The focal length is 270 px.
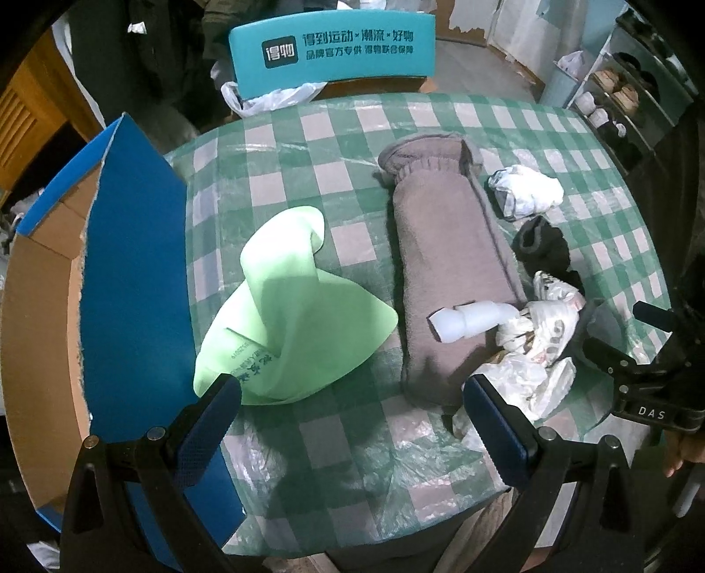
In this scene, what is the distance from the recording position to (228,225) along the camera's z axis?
199mm

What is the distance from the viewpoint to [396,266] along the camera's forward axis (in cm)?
21.0

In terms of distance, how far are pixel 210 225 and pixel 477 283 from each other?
0.21m

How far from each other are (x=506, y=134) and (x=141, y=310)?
0.40 meters

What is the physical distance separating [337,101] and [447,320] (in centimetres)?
25.3

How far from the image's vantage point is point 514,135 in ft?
0.82

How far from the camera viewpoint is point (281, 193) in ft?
0.71

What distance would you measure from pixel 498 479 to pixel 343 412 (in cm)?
13.0

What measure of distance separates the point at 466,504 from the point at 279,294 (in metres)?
0.20

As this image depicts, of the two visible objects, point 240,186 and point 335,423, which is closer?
point 335,423

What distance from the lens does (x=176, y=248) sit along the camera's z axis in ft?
0.61

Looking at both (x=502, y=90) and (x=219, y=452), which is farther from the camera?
(x=502, y=90)

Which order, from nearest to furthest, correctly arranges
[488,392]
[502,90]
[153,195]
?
[488,392], [153,195], [502,90]

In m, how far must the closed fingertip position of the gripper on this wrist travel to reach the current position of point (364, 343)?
0.06

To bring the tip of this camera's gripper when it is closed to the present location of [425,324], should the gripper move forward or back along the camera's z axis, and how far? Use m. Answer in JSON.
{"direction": "forward", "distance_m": 0.031}

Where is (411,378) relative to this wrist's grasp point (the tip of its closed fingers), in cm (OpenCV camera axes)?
(4.0, 1.9, 4.2)

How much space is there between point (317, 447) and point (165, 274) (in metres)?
0.16

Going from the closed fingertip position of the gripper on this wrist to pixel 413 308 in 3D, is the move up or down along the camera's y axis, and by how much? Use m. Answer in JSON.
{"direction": "up", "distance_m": 0.028}

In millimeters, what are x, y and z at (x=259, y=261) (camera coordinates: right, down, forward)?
(-59, -23, 167)

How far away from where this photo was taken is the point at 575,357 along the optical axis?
0.593ft

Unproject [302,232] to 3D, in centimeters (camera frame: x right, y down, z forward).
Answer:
(-3.2, -4.2, 17.0)

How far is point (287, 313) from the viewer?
0.504 feet

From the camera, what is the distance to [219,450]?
0.517 ft

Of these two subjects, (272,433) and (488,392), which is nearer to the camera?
(488,392)

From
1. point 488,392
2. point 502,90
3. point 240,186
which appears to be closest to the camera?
point 488,392

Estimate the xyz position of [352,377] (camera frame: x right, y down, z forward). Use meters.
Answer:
(0.001, 0.056, 0.183)

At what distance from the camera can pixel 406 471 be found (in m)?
0.16
